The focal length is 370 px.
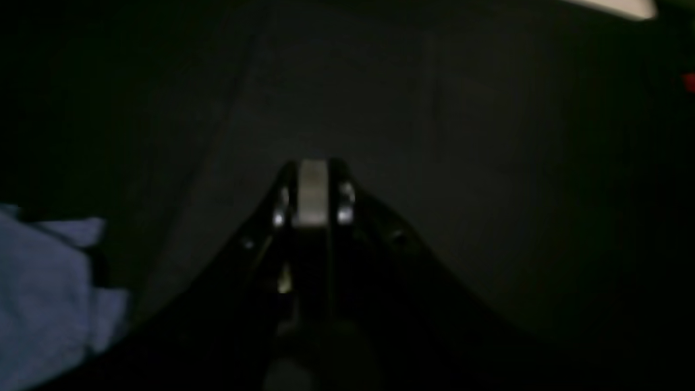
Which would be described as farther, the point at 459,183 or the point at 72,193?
the point at 459,183

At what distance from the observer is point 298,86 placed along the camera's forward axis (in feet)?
1.397

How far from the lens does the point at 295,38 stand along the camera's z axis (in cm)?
45.7

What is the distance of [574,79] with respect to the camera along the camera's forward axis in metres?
0.552

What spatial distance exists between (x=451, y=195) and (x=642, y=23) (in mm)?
540

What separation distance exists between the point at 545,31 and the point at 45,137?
0.670 metres

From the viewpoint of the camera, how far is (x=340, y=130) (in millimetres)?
415

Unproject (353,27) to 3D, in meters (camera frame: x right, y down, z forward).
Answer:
(0.007, -0.225, 0.494)

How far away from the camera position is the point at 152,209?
1.059ft

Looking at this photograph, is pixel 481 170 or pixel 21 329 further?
pixel 481 170

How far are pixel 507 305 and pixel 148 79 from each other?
1.434 ft

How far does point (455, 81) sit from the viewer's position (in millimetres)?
497

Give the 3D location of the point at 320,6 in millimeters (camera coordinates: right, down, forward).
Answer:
(-38, -256, 494)

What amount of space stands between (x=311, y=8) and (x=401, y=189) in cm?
27.8

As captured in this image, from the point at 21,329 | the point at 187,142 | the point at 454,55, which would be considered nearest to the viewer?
the point at 21,329

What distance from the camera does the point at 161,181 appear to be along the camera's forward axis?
0.336m

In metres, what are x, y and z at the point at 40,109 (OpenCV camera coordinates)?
(-0.294, -0.082, 0.330)

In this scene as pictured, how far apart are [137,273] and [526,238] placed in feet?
1.282

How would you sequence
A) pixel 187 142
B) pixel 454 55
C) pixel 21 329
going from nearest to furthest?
pixel 21 329
pixel 187 142
pixel 454 55

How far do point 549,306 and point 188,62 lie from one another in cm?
46.4

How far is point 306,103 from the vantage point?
418mm

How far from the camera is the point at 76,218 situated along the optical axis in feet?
0.988
